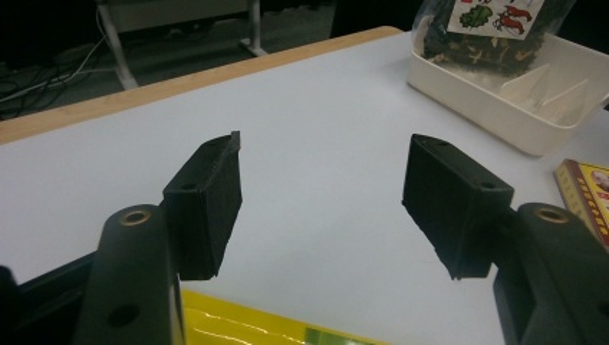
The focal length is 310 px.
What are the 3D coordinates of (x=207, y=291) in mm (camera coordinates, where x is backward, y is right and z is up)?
(-232, -72, -88)

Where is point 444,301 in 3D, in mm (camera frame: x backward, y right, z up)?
(-243, 110, -100)

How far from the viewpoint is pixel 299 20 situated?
7.942 ft

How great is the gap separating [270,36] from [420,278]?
2207 mm

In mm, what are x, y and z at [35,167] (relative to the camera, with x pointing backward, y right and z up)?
(-300, -261, 5)

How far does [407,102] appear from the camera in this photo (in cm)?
44.4

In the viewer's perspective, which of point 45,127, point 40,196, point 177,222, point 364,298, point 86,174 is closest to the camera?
point 177,222

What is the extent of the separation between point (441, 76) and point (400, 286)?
11.73 inches

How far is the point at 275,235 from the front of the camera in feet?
0.890

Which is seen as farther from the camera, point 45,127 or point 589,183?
point 45,127

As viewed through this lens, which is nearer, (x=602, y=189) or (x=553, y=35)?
(x=602, y=189)

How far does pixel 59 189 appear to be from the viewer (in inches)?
11.21

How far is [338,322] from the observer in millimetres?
224

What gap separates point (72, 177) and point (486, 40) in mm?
512

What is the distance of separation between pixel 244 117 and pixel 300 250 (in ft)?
0.646

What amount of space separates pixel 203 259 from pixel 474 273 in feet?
0.238

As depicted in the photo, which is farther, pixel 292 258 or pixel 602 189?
pixel 602 189

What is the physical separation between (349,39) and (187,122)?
0.394 meters

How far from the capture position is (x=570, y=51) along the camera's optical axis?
405 mm

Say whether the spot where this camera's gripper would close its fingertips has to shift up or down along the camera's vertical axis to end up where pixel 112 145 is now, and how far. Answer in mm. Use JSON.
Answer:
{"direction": "up", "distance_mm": 24}

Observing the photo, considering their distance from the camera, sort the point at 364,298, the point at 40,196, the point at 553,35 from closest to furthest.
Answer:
the point at 364,298 < the point at 40,196 < the point at 553,35

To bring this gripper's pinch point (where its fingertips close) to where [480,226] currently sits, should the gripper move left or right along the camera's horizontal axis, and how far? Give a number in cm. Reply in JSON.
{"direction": "right", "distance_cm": 4.0}

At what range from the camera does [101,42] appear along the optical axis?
1793mm

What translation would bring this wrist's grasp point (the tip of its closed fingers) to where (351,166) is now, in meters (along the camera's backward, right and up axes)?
(-0.234, 0.046, 0.003)

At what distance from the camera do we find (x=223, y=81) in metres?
0.458

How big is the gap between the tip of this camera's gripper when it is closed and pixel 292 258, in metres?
0.168

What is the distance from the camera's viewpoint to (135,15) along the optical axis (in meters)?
1.482
